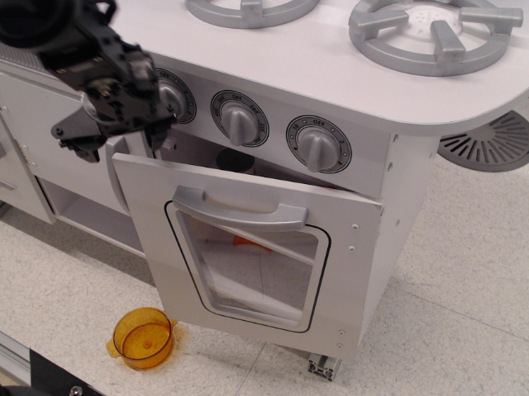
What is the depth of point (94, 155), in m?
0.45
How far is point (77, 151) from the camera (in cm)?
42.2
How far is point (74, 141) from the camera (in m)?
0.42
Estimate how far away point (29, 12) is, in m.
0.22
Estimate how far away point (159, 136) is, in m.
0.45
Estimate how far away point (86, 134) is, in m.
0.41
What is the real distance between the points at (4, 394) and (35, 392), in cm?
1.6
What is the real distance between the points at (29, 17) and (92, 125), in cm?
19.2
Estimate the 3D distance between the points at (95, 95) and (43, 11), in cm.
8.8
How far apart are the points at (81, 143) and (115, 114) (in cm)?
9.0
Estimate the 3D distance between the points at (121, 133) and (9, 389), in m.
0.22
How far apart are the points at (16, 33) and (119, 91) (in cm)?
8.8
